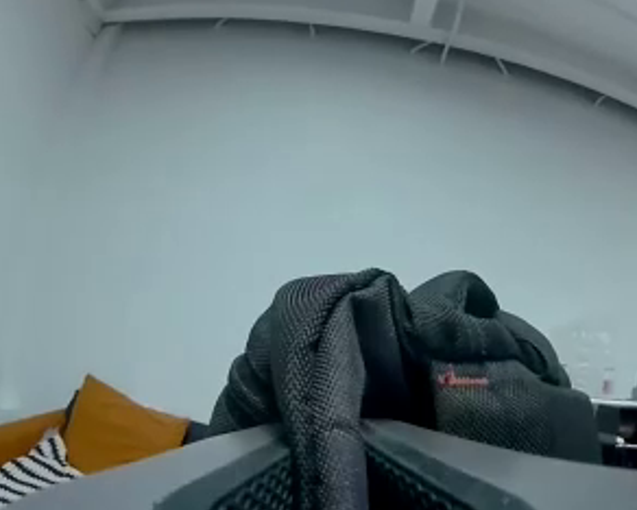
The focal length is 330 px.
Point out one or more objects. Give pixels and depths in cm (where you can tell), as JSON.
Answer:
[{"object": "black mesh strap", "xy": [330, 421]}, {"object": "sofa", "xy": [125, 428], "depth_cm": 105.7}]

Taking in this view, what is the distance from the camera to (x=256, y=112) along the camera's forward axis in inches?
58.53

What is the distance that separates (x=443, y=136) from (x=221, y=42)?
127.9 cm

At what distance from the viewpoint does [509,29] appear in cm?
130.1

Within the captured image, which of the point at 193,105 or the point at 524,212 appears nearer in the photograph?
the point at 524,212

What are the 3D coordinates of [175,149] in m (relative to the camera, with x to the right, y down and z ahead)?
(-0.685, -0.503, 1.475)

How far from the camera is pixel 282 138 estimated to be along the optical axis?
1454 millimetres

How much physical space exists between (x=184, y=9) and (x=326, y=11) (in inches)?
30.09

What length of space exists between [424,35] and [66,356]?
2294 millimetres

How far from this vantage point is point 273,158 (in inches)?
56.63

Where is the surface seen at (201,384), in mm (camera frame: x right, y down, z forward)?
(-485, 534, 1275)

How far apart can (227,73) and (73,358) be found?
1.583m

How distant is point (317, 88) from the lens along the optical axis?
1.495m

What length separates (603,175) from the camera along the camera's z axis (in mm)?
1339

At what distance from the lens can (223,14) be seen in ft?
4.801

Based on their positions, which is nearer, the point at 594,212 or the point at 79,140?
the point at 594,212

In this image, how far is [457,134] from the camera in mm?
1416
